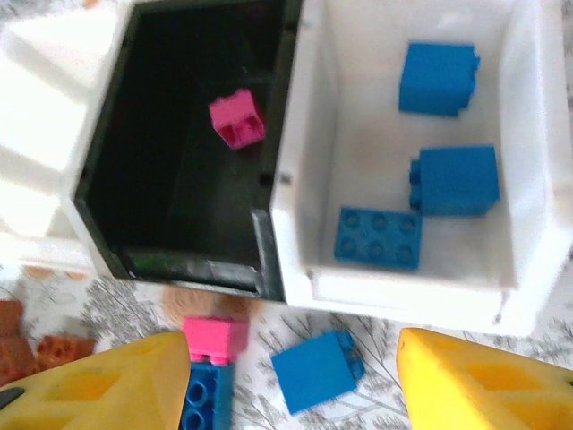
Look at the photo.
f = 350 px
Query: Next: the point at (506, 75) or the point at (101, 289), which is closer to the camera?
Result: the point at (506, 75)
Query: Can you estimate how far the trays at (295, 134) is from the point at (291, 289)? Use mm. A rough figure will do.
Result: around 81 millimetres
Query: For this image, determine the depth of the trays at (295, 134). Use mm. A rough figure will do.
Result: around 170 millimetres
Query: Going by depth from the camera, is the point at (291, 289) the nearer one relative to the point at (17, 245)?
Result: yes
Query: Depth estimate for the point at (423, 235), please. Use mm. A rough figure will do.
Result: around 214 millimetres
